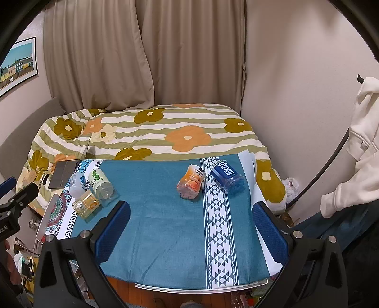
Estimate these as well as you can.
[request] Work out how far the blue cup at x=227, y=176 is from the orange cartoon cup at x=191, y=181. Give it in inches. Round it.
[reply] 4 in
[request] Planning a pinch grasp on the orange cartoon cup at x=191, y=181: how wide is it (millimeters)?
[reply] 55 mm
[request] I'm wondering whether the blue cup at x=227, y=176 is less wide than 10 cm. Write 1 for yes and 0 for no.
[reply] 1
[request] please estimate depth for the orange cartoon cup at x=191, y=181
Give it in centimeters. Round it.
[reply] 37 cm
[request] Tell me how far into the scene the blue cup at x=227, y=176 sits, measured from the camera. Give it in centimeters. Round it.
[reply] 38 cm
